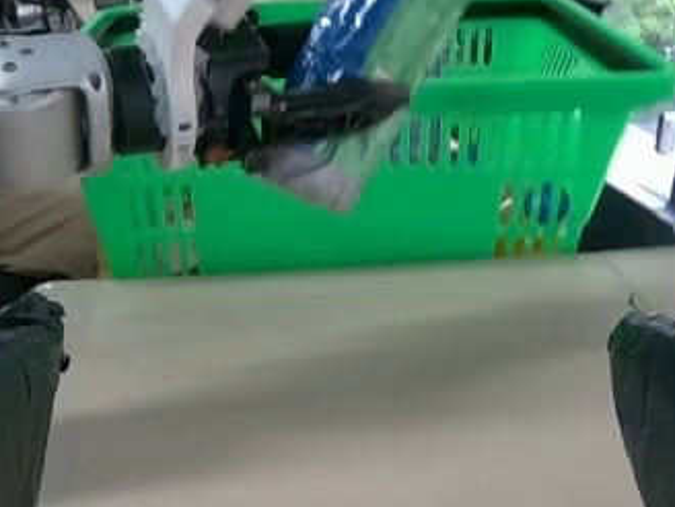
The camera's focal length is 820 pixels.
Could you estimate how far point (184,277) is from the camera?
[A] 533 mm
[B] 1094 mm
A
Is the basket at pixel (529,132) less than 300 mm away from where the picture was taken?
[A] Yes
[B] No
B
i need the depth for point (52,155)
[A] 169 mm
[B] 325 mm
B
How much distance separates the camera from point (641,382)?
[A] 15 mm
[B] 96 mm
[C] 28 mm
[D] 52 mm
B
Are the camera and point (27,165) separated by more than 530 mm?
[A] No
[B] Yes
A
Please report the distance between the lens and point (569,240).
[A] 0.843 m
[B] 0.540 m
B
